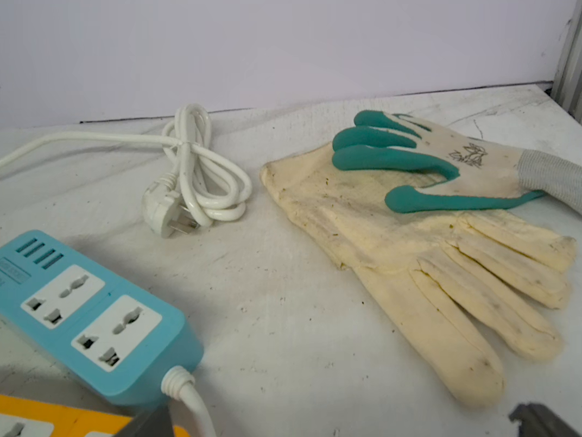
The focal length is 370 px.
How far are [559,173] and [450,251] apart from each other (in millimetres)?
126

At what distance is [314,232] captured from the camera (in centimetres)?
26.4

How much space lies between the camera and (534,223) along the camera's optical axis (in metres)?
0.256

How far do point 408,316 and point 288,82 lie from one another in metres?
0.318

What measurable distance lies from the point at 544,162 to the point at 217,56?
0.349 m

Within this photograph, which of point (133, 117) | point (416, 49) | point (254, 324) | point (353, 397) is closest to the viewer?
point (353, 397)

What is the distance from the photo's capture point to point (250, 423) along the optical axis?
190mm

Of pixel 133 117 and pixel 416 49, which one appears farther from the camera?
pixel 133 117

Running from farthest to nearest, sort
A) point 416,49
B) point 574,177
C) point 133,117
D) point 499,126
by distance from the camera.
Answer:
point 133,117, point 416,49, point 499,126, point 574,177

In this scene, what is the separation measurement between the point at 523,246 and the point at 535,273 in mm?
26

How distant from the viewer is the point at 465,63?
0.415 meters

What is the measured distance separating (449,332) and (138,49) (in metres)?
0.412

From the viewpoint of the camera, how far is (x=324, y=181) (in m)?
0.324

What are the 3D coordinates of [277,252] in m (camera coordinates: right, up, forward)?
(-0.008, -0.023, 0.276)

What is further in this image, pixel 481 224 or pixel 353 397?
pixel 481 224

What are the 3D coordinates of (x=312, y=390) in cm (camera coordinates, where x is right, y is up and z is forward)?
(1.3, -8.6, 19.6)

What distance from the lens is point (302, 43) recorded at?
41.1 centimetres

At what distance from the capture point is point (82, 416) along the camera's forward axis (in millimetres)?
179

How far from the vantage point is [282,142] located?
1.288 feet

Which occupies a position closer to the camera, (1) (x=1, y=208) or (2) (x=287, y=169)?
(2) (x=287, y=169)

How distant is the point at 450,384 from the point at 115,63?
1.455 ft

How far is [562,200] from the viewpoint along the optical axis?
246 millimetres

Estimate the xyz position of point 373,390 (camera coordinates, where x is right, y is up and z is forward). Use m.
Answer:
(0.045, -0.086, 0.191)
